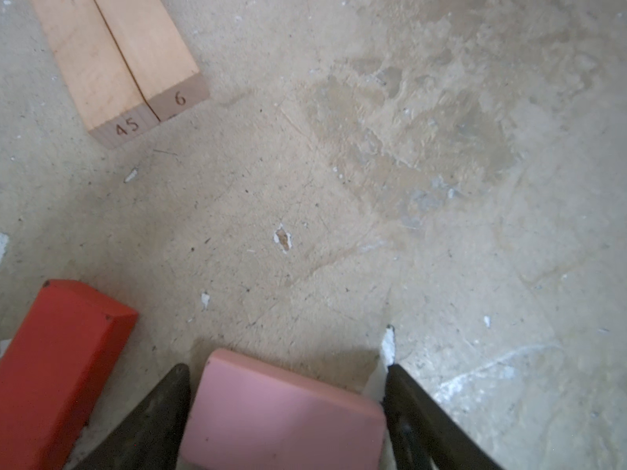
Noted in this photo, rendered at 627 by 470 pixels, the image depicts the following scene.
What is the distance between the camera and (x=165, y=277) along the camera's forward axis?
0.330 ft

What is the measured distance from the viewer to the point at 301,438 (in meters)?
0.08

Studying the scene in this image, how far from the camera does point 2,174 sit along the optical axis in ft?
0.33

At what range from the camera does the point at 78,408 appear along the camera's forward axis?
8.2cm

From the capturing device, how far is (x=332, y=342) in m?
0.10

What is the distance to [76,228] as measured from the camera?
0.10 m

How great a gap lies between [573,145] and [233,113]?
150 mm

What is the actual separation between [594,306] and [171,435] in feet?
0.53

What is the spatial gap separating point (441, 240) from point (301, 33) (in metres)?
0.11

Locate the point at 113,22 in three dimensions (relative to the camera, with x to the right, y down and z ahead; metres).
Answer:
(-0.084, -0.084, 0.102)

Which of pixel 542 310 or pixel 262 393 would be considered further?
pixel 542 310

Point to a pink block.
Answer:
(279, 415)

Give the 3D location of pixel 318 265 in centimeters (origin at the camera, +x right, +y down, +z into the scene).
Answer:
(0.1, 1.1, 10.7)

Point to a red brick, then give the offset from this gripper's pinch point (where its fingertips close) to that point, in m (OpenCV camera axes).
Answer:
[43, 366], offset (-0.080, -0.009, -0.015)

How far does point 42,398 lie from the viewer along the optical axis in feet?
0.26

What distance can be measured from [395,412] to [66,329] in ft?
0.37

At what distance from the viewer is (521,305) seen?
0.11 metres

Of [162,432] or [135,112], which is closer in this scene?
[162,432]
